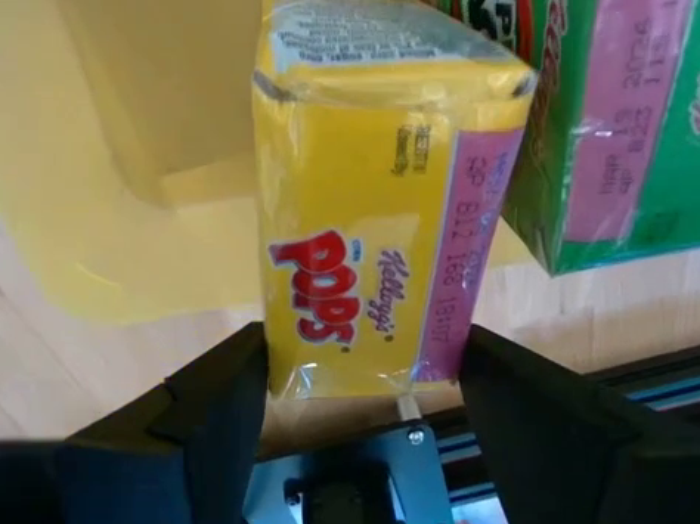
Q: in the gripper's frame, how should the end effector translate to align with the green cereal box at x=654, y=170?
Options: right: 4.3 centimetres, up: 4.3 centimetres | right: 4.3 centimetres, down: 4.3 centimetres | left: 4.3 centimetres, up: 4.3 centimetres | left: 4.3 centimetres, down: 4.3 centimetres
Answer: right: 4.3 centimetres, up: 4.3 centimetres
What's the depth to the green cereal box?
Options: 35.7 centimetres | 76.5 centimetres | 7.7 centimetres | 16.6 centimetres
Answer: 7.7 centimetres
